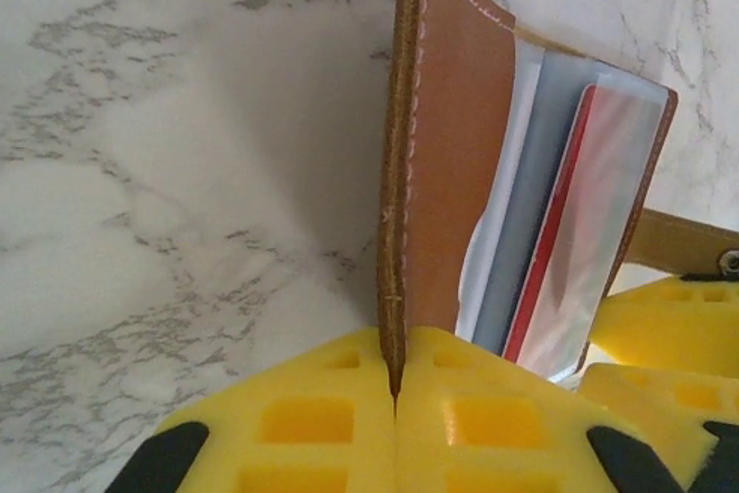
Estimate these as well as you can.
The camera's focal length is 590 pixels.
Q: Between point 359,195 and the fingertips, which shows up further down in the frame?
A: the fingertips
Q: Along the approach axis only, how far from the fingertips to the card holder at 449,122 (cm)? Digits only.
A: 3
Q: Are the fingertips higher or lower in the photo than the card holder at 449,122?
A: lower
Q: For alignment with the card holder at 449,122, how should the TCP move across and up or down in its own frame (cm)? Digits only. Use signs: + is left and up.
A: -1, +3
